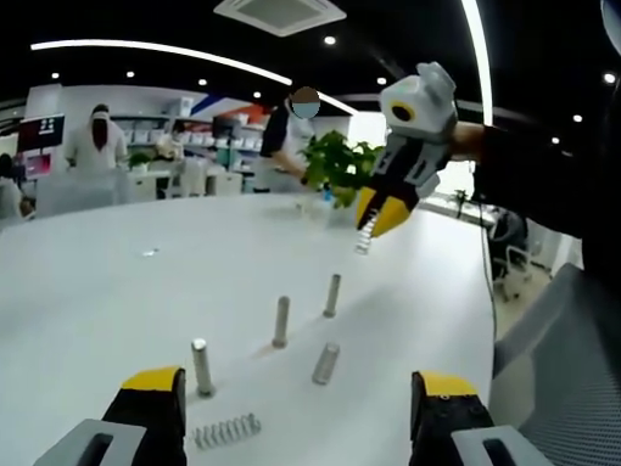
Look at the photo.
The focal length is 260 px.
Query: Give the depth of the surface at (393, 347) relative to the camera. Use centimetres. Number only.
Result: 27.3
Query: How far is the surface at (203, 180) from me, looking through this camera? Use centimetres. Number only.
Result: 270.7
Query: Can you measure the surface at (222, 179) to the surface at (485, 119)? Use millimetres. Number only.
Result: 4610
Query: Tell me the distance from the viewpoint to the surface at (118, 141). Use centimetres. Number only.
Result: 178.4
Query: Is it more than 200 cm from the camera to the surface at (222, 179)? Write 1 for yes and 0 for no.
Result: 1
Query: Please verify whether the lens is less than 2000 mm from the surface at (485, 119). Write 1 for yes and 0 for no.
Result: 0
